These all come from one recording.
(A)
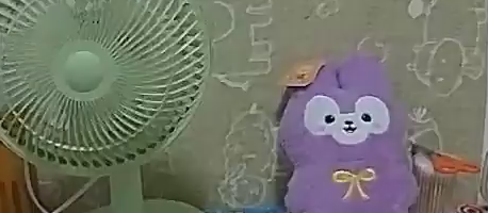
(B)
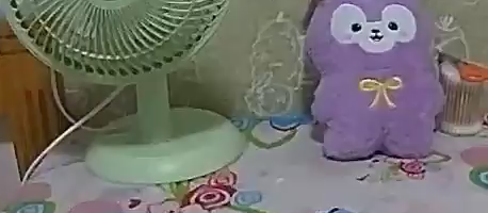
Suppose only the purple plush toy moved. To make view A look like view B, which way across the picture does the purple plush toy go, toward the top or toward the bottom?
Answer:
toward the top
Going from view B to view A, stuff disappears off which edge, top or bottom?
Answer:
bottom
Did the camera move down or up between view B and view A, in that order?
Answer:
up
